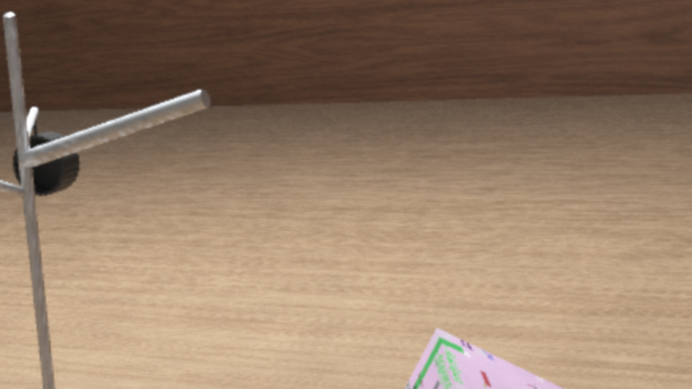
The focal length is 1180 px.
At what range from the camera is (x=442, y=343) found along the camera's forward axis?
584 mm

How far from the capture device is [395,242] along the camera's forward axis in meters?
1.465

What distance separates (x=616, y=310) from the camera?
112.0cm

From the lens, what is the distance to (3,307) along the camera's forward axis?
125.6 cm
